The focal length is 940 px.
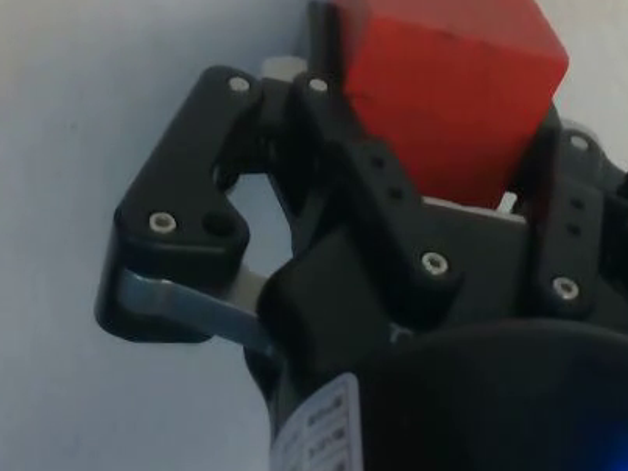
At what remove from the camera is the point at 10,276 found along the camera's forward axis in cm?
34.4

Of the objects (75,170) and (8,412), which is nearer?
(75,170)

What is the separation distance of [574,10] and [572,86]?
0.030 metres

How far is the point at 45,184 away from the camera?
32.1cm

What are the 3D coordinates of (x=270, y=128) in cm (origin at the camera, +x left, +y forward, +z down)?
(0.9, 19.5, -2.2)

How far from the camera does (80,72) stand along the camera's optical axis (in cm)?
29.6

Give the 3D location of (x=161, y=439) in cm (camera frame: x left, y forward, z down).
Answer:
(6.7, 41.7, 8.9)

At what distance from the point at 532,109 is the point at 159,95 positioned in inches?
5.76

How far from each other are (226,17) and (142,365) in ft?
0.518

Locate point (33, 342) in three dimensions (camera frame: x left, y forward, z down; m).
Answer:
(0.108, 0.367, 0.041)

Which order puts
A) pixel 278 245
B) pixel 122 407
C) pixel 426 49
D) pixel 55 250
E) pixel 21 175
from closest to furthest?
pixel 426 49
pixel 21 175
pixel 55 250
pixel 278 245
pixel 122 407

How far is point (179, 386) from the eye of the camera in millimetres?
398

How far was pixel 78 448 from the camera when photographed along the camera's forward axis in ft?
1.348

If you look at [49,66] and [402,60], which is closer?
[402,60]

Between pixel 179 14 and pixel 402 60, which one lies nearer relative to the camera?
pixel 402 60

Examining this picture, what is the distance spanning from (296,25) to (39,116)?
88 mm

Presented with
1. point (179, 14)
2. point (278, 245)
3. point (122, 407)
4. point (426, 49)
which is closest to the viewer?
point (426, 49)

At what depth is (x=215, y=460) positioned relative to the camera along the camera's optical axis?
0.434 metres

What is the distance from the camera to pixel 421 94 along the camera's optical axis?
195 millimetres

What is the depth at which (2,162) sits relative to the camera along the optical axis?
31.2 cm

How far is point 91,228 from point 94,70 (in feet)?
0.210

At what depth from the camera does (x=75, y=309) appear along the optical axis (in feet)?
1.182

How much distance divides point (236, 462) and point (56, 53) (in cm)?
22.1
